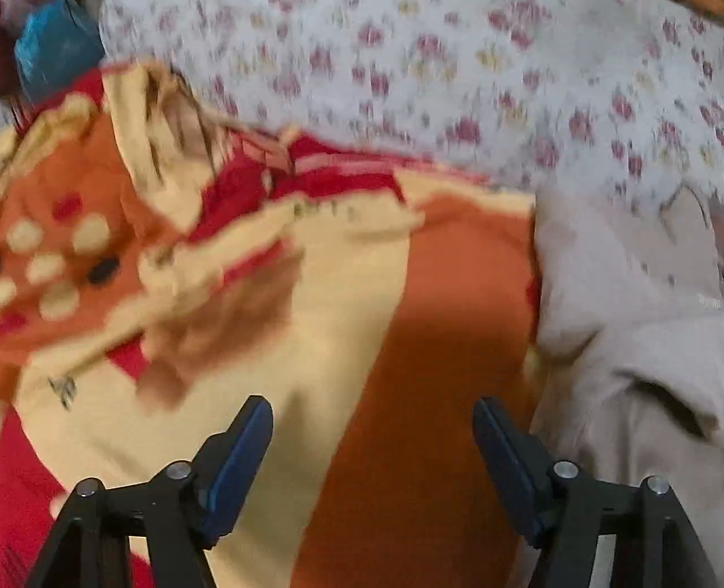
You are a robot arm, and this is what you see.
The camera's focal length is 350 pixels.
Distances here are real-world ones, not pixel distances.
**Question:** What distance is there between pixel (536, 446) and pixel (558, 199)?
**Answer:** 21.7 centimeters

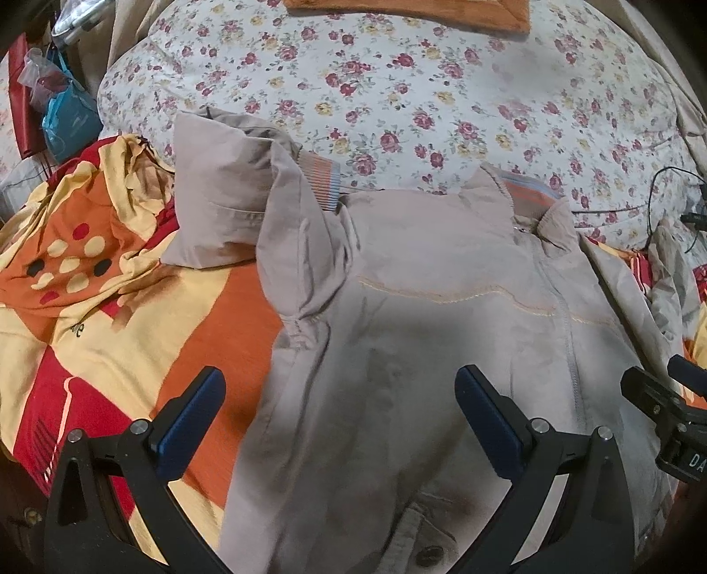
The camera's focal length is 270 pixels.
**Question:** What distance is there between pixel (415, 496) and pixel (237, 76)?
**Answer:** 56.5 centimeters

